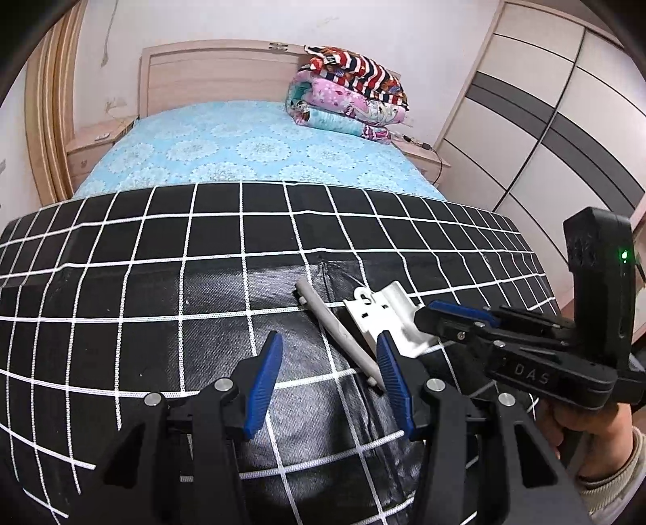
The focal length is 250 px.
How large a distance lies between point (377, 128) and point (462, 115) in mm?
1029

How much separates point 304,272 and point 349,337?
64 millimetres

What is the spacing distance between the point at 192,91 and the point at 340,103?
3.215ft

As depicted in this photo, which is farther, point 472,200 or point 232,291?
point 472,200

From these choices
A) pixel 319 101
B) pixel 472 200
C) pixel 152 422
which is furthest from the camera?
pixel 472 200

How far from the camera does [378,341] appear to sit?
11.4 centimetres

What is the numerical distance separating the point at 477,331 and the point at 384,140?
1538 mm

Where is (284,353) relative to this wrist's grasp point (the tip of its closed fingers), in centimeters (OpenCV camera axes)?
(-2.8, 1.4, 2.0)

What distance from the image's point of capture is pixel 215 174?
2.249 feet

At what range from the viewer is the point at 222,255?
0.180m

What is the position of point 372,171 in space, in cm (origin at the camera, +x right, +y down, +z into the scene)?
(18.7, -44.7, 99.0)

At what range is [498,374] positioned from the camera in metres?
0.095

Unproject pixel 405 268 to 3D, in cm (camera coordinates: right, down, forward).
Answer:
(7.3, -0.7, 22.9)

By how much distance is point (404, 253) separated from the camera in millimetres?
241

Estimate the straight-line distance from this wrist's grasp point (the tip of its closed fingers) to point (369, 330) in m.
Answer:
0.050

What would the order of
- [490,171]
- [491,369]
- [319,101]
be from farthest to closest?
[490,171] > [319,101] > [491,369]

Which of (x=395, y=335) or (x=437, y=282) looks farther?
(x=437, y=282)

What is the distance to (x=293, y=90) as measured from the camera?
1233 millimetres

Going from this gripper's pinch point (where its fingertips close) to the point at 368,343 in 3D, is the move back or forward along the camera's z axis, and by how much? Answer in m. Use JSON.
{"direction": "forward", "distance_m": 0.038}

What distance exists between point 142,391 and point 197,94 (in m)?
1.761

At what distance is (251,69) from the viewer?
43.59 inches

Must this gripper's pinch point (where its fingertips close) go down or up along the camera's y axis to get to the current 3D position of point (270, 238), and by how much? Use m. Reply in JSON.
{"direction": "up", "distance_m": 0.066}

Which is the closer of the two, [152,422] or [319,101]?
[152,422]

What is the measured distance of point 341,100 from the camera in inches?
42.40

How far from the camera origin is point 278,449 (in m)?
0.112

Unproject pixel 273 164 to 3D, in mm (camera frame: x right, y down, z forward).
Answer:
(-197, -393, 803)

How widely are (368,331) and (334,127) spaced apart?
1337mm
